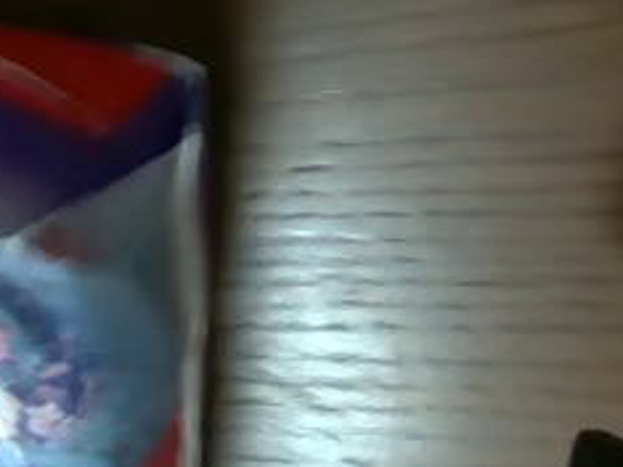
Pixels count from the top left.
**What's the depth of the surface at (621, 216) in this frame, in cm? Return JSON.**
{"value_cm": 12.1}

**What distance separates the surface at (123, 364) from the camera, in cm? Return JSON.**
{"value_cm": 8.6}

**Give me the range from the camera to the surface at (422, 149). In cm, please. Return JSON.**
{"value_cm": 12.0}

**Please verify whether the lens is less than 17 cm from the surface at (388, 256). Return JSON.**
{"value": true}

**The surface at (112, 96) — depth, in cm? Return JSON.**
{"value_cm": 9.0}

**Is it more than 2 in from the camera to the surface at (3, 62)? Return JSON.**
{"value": true}

